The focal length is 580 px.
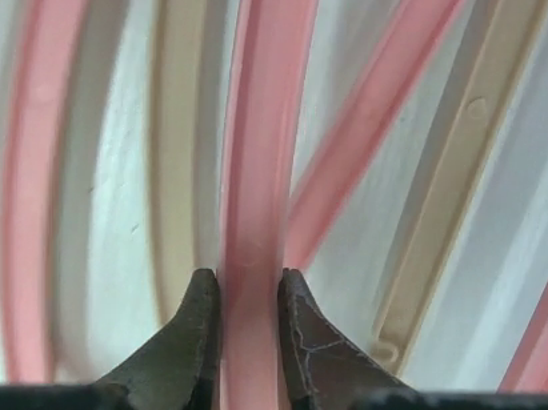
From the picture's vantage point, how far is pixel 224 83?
7.21 inches

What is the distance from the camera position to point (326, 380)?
0.259 ft

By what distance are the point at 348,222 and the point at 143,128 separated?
0.255 ft

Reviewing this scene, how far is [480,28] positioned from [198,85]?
0.090 m

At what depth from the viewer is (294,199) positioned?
0.198m

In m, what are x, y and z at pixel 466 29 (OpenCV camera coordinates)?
(0.060, -0.055, 0.182)

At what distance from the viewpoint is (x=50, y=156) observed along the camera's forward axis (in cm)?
19.0

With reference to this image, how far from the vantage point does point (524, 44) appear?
0.184 metres

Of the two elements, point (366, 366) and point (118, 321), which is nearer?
point (366, 366)

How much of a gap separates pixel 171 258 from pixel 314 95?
0.076 metres

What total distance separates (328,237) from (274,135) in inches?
3.44

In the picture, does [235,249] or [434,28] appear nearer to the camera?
[235,249]

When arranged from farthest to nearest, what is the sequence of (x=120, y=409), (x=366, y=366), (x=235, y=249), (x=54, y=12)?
(x=54, y=12)
(x=235, y=249)
(x=366, y=366)
(x=120, y=409)

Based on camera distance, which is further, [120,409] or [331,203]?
[331,203]

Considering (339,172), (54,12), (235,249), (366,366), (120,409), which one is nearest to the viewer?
(120,409)

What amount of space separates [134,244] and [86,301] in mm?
31

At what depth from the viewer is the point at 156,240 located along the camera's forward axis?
0.203 m

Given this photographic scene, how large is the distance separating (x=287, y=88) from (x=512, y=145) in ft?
0.345

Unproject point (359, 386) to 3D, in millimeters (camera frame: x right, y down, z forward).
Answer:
(11, 24, 77)

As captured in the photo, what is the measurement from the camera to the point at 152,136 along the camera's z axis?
189 mm

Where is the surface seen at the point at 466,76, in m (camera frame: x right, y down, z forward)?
(0.062, -0.041, 0.187)

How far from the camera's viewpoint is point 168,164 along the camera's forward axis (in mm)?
193

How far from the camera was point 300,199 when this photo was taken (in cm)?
19.8
